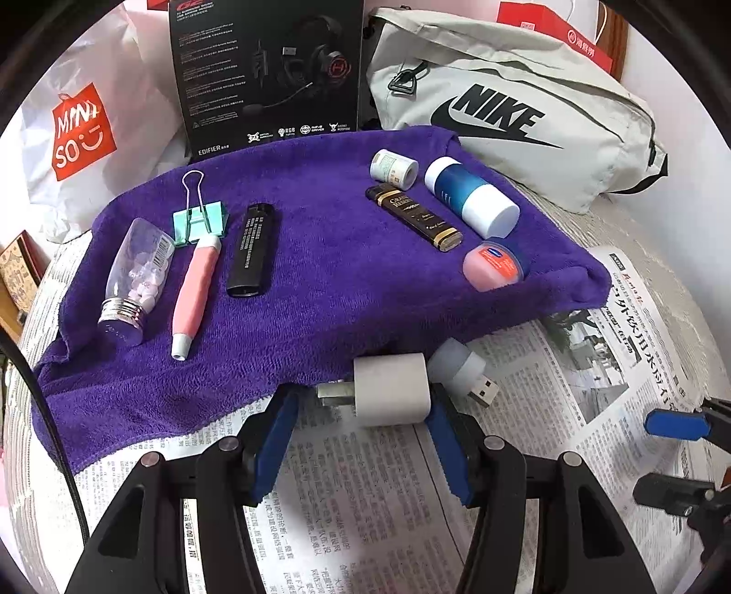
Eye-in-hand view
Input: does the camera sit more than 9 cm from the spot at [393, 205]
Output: Yes
